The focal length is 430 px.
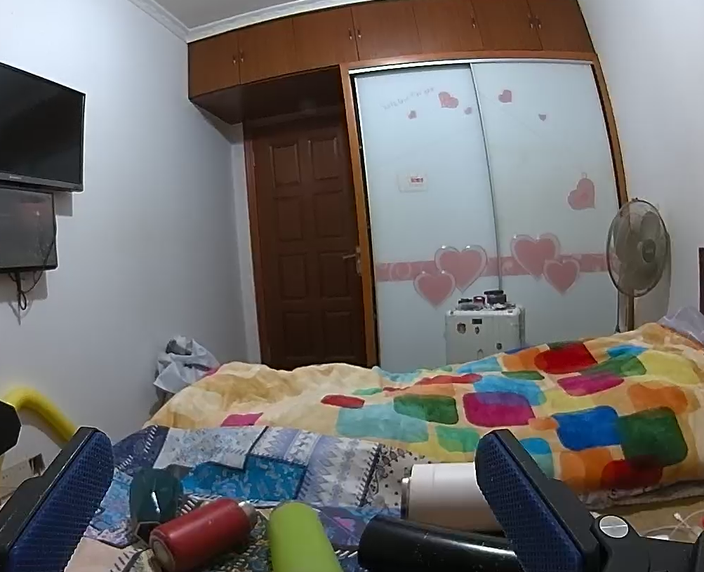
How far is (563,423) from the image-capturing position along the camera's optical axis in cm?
80.4

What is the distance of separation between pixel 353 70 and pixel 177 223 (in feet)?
4.336

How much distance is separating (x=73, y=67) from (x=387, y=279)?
6.192 feet

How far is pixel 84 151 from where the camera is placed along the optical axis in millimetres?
1527

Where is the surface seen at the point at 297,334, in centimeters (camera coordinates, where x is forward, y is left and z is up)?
(304.1, 38.5, -34.1)

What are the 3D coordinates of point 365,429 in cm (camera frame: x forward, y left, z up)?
(79.2, -2.9, -27.0)

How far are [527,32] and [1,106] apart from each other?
2.559 m

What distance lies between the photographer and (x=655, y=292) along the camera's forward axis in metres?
1.759

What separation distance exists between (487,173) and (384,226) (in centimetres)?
63.6

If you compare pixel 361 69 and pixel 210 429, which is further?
pixel 361 69

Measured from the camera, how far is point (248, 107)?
273.3cm

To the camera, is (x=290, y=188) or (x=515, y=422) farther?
(x=290, y=188)

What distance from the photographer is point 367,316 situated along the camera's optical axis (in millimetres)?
2339

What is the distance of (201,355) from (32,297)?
3.024 ft

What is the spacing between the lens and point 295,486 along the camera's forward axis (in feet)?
2.251

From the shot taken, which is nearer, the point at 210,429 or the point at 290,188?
the point at 210,429

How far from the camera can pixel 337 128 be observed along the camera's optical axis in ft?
9.497

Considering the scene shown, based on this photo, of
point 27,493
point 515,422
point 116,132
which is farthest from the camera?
point 116,132

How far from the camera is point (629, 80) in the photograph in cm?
169.3

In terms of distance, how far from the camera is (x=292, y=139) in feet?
9.761

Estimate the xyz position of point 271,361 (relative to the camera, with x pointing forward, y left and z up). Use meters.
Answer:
(3.100, 0.579, -0.552)

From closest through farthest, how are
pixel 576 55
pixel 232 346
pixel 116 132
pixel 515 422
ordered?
pixel 515 422 → pixel 116 132 → pixel 576 55 → pixel 232 346

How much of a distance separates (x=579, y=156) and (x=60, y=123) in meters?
2.467
